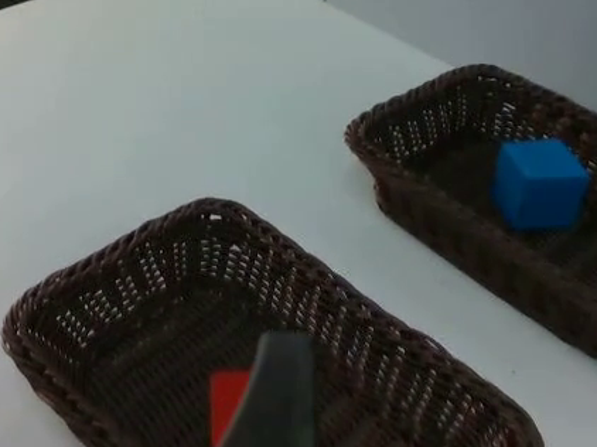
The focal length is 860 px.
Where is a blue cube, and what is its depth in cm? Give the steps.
Position in the image: (539, 187)
Opposite edges: (494, 184), (587, 184)
Apparent size = 587 - 494 = 93 px
Real size ≈ 6.9 cm
Depth = focal length · real size / apparent size = 860 · 6.9 / 93 = 63.8 cm
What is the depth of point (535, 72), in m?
0.826
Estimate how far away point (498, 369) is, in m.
0.585
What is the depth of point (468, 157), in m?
0.747
